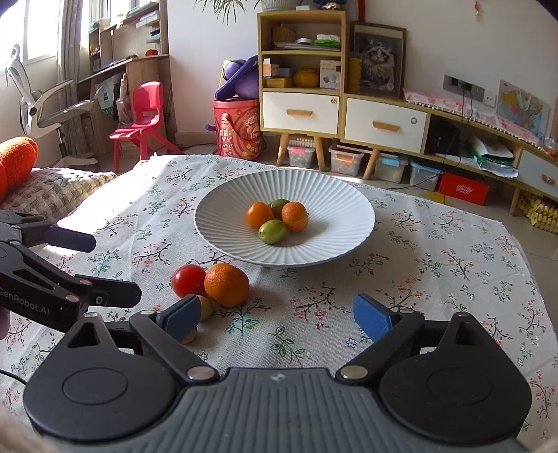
> To push the cushion @ (61, 184) off the farther of the photo's left and right edges, which side of it do I poke, right or left?
Left
> The cushion @ (61, 184) would end up on which side, right or left, if the picture were turned through 360°?
Left
